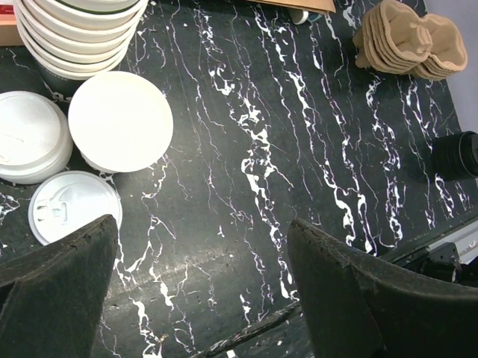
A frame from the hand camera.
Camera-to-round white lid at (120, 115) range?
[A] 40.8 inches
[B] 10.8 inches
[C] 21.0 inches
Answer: [B] 10.8 inches
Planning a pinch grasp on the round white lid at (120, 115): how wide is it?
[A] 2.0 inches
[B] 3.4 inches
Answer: [B] 3.4 inches
